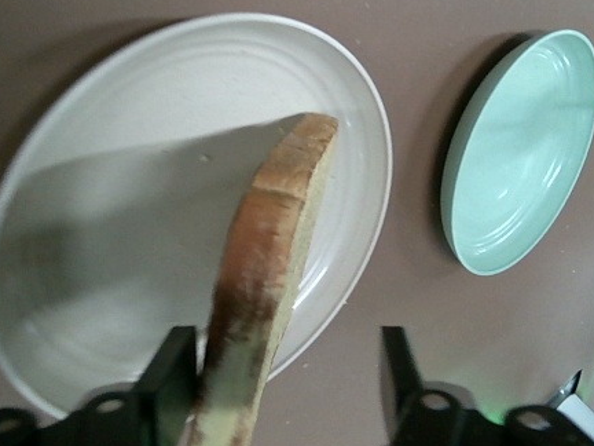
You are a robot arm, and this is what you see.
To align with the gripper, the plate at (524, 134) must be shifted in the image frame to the left.
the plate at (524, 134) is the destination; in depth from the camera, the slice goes farther
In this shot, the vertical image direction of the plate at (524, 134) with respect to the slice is up.
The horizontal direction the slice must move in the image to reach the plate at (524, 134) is right.
